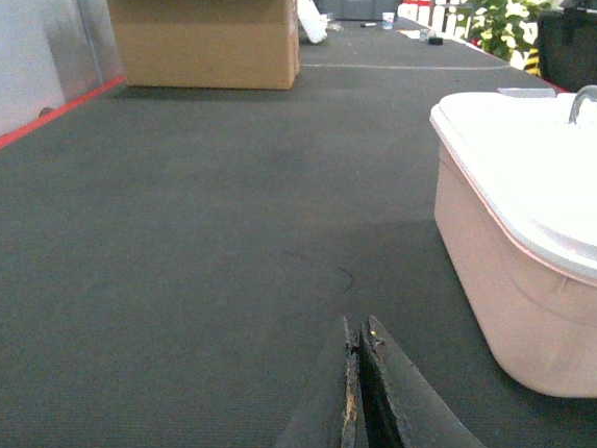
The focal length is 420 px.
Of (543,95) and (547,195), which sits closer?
(547,195)

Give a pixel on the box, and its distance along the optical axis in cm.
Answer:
(529, 292), 26.5 cm

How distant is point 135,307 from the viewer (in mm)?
410

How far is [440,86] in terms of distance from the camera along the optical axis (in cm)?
117.4

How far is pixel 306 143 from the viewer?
79.5 centimetres

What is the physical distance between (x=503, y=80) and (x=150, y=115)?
993 mm

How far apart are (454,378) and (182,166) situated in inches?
21.50

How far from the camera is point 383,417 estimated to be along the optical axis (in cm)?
7.0

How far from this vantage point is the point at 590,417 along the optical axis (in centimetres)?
29.6

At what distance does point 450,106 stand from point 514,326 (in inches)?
9.40

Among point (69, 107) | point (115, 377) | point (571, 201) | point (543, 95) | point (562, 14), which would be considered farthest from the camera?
point (562, 14)

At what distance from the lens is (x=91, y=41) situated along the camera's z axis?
116.3 centimetres

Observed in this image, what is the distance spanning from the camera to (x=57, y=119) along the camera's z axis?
0.936 meters

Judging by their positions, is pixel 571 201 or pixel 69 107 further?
pixel 69 107

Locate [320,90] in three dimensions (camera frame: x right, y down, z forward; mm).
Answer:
(58, -360, 1141)

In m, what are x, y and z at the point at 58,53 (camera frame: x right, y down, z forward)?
(-0.567, -0.404, 1.034)

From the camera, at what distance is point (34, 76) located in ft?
3.123
